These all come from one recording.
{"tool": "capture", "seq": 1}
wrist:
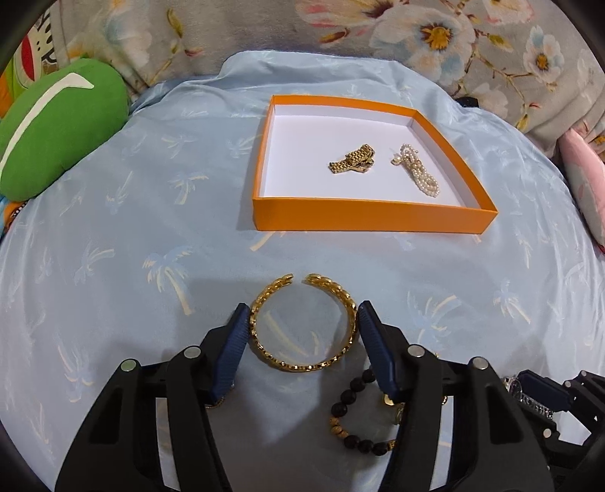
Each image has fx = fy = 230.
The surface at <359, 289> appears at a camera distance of 138 mm.
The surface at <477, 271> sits 149 mm from the camera.
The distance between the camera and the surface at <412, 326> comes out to 124 mm.
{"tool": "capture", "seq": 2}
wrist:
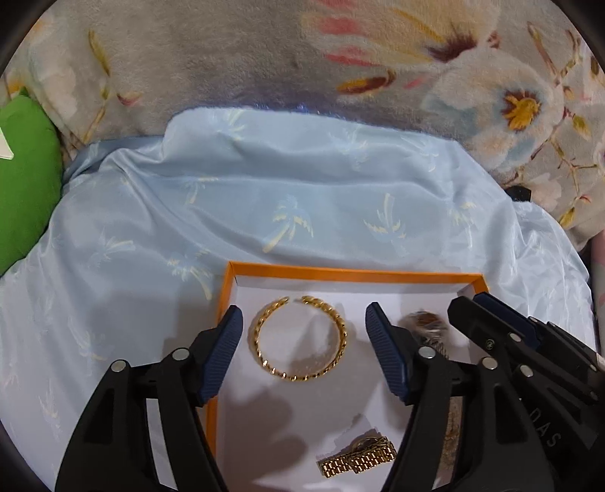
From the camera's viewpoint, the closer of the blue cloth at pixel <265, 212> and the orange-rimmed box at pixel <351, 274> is the orange-rimmed box.
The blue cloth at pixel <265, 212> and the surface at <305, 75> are 138 mm apart.
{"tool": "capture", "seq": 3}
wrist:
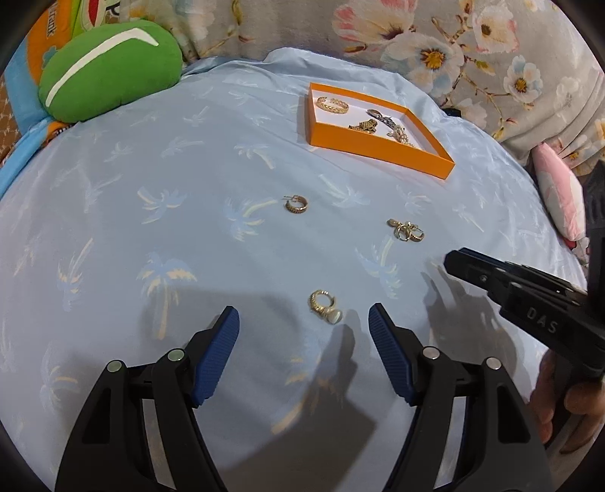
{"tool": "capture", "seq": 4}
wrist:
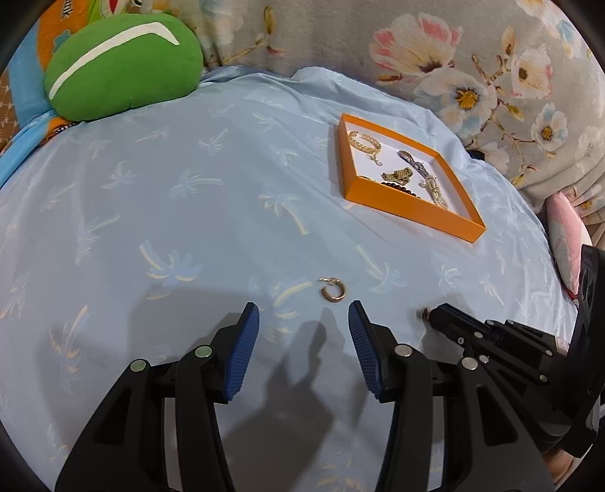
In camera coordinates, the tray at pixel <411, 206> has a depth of 230 mm.
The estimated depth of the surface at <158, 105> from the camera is 280 mm.
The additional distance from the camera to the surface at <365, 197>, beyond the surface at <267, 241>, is 55 mm.
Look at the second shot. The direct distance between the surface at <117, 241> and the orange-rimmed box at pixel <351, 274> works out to 198 mm.
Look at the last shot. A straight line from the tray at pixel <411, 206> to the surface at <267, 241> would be 160 mm long.
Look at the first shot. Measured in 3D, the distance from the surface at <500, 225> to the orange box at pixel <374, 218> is 166 mm.
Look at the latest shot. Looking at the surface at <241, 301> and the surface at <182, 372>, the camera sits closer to the surface at <182, 372>.
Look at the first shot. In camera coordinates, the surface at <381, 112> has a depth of 271 mm.
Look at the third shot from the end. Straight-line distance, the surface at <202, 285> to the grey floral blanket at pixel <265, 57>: 206 mm.
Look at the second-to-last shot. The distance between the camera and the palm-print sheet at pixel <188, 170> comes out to 191 mm.
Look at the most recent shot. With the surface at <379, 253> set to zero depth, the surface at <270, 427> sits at -103 mm.
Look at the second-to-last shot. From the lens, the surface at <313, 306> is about 136 mm away.
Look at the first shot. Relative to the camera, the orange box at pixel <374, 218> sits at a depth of 154 mm.
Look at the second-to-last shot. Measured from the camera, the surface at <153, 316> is 111 mm away.
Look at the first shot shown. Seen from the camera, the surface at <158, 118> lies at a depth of 262 mm.
